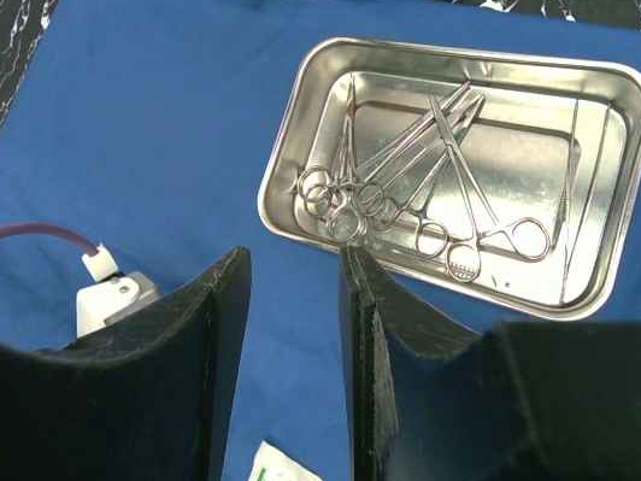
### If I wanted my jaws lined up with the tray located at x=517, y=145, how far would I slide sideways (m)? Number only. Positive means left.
-0.152

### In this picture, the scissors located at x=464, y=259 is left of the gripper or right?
right

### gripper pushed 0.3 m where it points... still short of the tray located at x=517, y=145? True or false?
false

